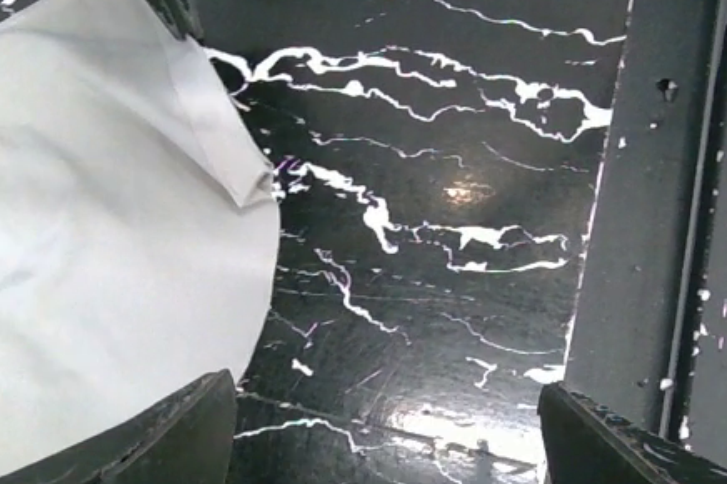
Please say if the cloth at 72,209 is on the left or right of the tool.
Left, no doubt.
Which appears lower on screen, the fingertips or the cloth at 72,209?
The fingertips are lower in the camera image.
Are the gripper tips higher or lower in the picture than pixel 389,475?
In the picture, the gripper tips appear higher than pixel 389,475.
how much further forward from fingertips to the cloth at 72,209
Something like 4.3 inches.
